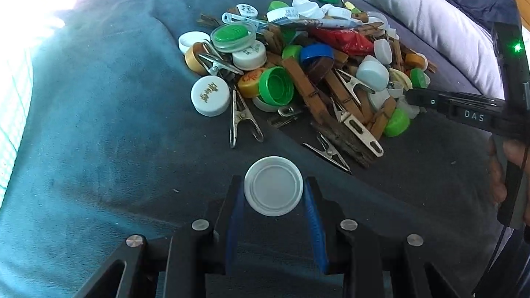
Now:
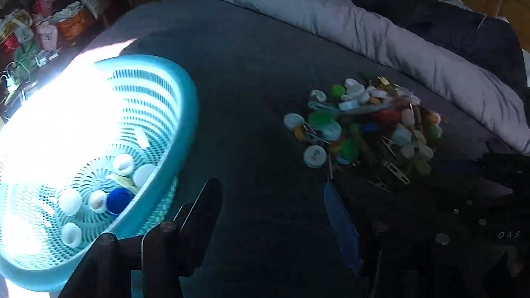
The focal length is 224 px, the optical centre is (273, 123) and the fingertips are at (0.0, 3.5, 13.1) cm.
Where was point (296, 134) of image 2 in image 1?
[187, 60]
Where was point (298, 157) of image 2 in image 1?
[185, 96]
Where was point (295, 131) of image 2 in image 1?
[186, 55]
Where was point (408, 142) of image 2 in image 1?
[384, 84]
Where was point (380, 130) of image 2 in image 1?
[335, 58]
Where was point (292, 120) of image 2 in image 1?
[189, 41]
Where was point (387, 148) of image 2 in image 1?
[347, 90]
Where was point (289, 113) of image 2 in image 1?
[190, 32]
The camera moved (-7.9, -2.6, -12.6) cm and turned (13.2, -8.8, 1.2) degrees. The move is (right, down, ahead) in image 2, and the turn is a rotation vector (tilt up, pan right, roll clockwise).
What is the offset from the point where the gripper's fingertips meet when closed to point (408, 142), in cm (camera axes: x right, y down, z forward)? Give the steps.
In image 1: (384, 84)
Lens distortion: too large to triangulate
Estimated depth ≈ 29.4 cm
Right of the camera ≈ 20.6 cm
Down from the camera ≈ 2.9 cm
From the fingertips = (right, down, depth) − fingertips = (20.6, 2.9, 29.4) − (0.0, 3.5, 13.1) = (20.6, -0.6, 16.3) cm
Between the fingers? no
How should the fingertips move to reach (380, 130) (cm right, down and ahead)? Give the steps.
In image 1: (335, 58)
Lens distortion: too large to triangulate
Estimated depth ≈ 31.2 cm
Right of the camera ≈ 16.2 cm
Down from the camera ≈ 1.1 cm
From the fingertips = (right, down, depth) − fingertips = (16.2, 1.1, 31.2) − (0.0, 3.5, 13.1) = (16.2, -2.4, 18.1) cm
Between the fingers? no
